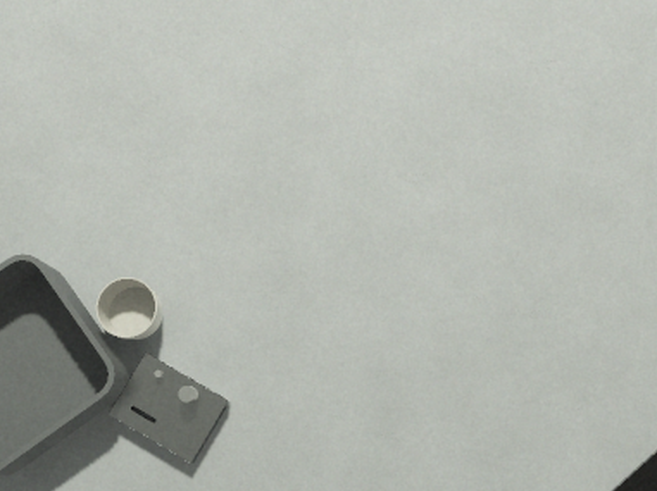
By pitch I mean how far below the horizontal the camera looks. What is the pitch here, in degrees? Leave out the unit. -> 79
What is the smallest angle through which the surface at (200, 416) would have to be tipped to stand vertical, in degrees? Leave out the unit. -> 90
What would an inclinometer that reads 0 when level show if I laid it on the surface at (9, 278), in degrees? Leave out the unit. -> 89
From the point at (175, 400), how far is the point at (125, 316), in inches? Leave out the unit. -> 3
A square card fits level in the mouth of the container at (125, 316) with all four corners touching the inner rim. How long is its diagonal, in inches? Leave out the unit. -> 2
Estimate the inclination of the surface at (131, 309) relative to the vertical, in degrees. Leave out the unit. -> 90
